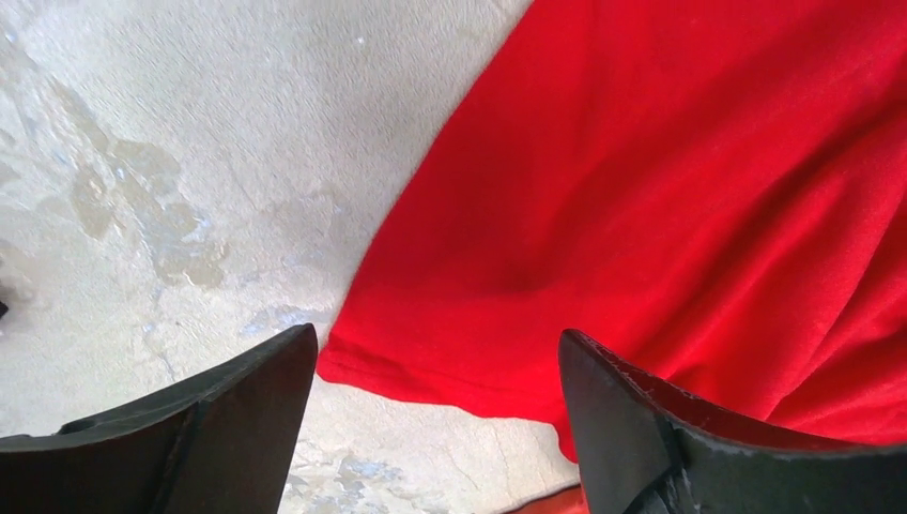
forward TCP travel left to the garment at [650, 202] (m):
0.026
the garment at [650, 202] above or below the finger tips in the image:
above
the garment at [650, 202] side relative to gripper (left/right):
right
